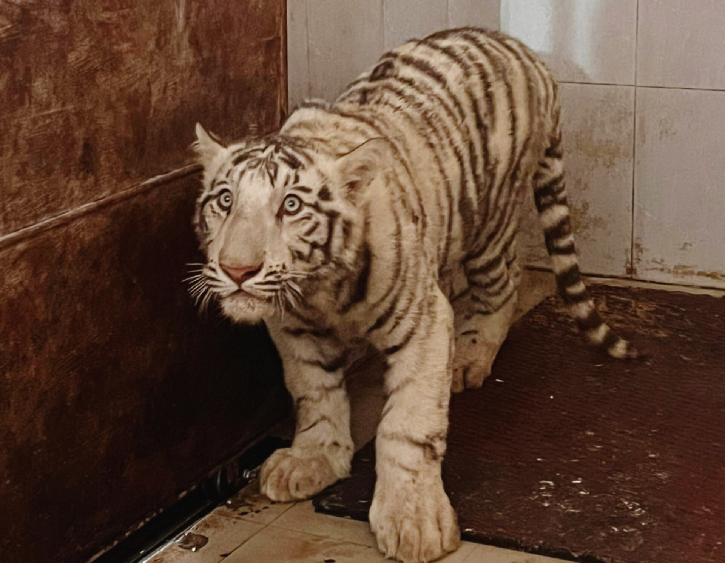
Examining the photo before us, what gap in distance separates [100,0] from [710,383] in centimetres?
178

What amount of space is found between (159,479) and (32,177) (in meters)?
0.80

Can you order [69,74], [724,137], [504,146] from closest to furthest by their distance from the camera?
[69,74]
[504,146]
[724,137]

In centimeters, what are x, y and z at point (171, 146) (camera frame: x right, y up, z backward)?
(-40, 28, -248)

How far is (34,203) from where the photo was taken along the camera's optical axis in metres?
2.12

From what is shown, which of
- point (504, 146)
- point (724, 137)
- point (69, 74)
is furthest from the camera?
point (724, 137)

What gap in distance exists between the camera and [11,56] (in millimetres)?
2012

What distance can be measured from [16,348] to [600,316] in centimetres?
161

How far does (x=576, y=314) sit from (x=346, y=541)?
984 millimetres

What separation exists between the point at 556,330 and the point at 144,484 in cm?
137

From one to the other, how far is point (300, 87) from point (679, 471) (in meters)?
1.85

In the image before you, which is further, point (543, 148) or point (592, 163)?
point (592, 163)

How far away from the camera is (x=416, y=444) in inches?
93.4

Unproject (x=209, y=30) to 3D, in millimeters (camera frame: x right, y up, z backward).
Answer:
(-328, 538, -2520)

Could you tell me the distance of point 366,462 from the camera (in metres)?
2.73

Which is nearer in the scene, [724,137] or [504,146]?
[504,146]

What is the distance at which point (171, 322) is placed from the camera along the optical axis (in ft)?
8.33

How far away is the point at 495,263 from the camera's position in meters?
3.09

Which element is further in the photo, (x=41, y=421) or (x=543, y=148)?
(x=543, y=148)

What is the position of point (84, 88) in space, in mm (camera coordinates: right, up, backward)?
(-519, 360, -2199)

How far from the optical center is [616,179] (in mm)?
3660

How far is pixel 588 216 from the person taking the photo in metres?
3.73

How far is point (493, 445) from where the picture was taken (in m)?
2.78
